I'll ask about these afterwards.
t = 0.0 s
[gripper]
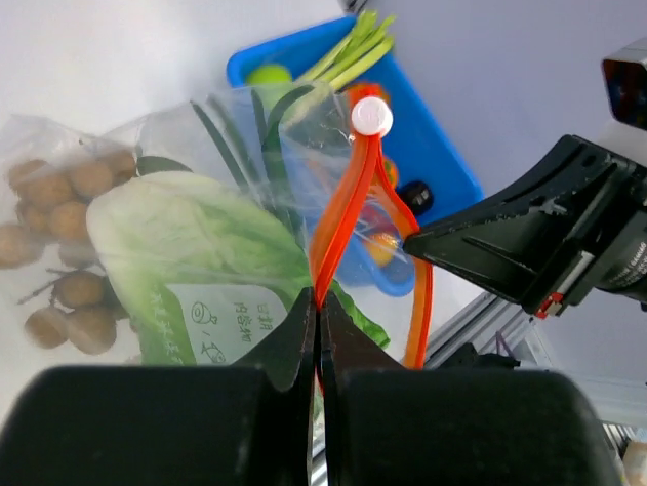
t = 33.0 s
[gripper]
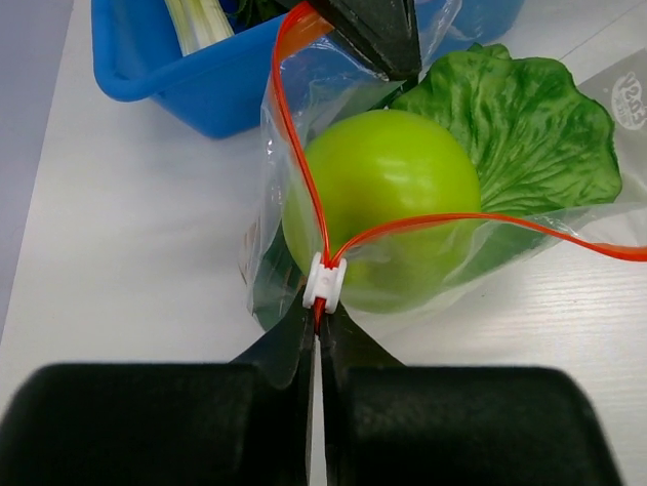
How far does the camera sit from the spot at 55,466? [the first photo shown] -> 28 mm.
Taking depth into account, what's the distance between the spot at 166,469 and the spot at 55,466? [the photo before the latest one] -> 8 mm.
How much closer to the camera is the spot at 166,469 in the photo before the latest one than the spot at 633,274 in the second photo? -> 263 mm.
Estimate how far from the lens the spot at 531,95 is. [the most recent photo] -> 182 mm.
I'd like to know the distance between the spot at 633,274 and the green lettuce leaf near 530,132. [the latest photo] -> 190 mm.
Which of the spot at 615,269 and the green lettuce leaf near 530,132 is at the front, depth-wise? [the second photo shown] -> The green lettuce leaf near 530,132.
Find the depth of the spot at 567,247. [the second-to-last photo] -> 224 mm.
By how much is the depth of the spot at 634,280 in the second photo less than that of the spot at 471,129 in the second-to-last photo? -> 524 mm.
